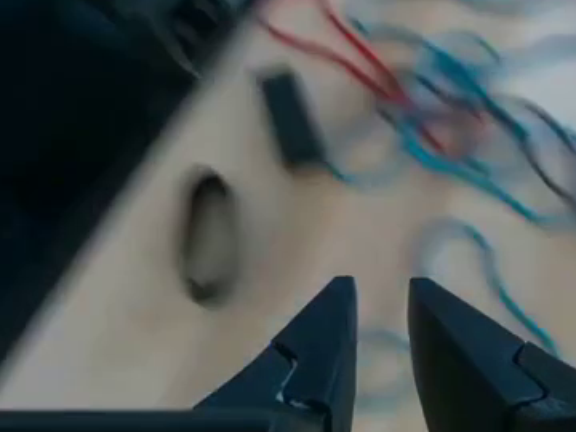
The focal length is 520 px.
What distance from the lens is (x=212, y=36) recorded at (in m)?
0.263

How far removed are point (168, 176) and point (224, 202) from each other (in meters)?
0.034

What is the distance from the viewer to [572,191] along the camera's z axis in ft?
0.640

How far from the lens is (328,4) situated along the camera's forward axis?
0.925 feet

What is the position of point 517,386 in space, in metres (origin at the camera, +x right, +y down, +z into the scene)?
(0.028, 0.021, 0.061)

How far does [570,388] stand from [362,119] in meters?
0.190

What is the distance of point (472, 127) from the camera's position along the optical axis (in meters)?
0.220

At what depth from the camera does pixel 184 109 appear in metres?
0.268

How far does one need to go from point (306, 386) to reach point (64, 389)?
17.7 centimetres

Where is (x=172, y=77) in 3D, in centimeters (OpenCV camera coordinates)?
(-5.6, -6.9, 26.5)

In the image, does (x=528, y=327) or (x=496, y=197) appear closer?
(x=528, y=327)

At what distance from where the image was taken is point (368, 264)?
20.3cm

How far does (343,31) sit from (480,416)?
0.236 m

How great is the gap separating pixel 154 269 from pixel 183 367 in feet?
0.150

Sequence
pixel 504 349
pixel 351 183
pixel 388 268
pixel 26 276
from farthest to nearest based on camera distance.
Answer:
1. pixel 26 276
2. pixel 351 183
3. pixel 388 268
4. pixel 504 349

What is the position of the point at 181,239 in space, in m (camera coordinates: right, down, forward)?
(-0.044, 0.010, 0.227)

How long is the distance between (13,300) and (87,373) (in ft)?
0.179

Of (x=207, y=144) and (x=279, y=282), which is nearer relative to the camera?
(x=279, y=282)

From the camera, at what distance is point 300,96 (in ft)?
0.755

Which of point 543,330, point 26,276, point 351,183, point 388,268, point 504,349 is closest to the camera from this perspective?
point 504,349

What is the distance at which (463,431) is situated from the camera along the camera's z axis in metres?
0.074

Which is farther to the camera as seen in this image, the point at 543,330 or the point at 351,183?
the point at 351,183

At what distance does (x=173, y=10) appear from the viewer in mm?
241
